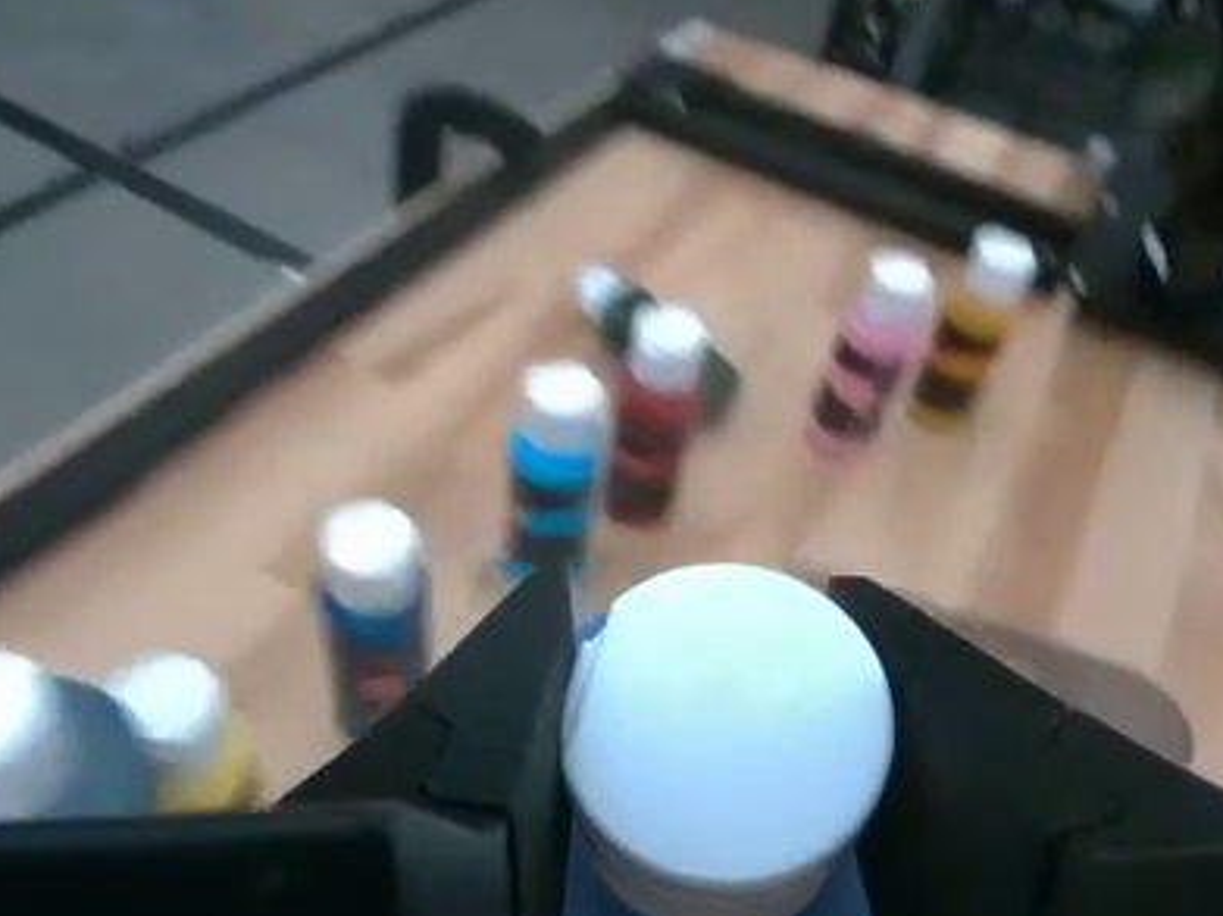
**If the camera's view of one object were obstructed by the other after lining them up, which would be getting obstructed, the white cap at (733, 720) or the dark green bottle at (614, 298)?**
The dark green bottle

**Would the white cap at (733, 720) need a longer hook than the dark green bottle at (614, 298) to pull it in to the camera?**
No

